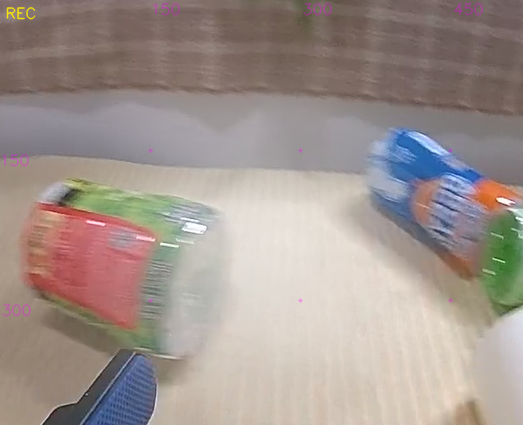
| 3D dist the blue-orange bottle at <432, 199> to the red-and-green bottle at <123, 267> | 21.7 cm |
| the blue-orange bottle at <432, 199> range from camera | 33.0 cm |
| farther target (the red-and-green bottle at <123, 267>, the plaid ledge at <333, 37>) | the plaid ledge |
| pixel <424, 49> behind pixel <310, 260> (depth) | 6.8 cm |
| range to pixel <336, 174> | 44.2 cm |
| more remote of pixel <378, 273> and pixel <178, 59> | pixel <178, 59> |
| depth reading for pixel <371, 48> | 41.2 cm |
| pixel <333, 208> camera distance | 39.4 cm |
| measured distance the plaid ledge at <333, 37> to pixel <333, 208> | 15.2 cm |
